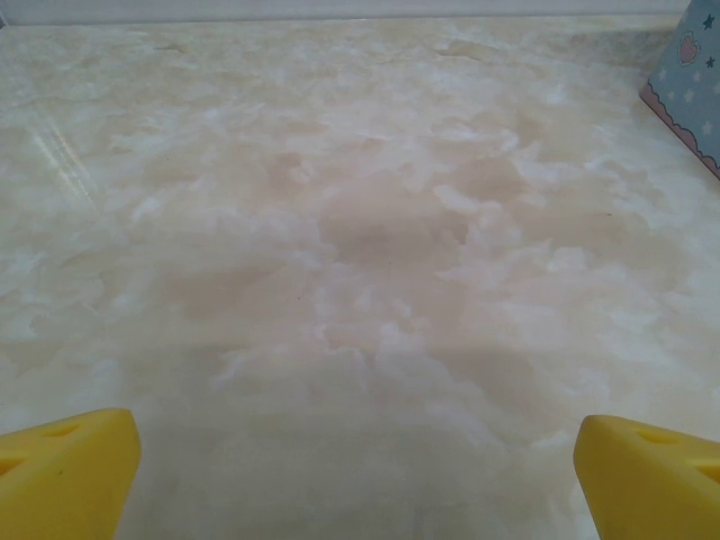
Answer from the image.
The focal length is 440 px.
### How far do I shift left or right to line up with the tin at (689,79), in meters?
0.186 m to the right.

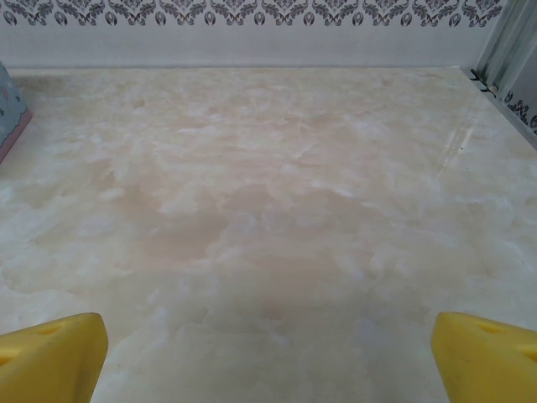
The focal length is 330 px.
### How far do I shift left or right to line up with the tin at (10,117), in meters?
0.227 m to the left.

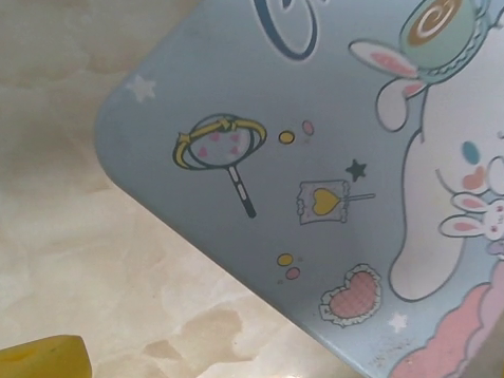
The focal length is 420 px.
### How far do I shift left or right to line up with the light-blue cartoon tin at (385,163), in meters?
0.024 m to the right.

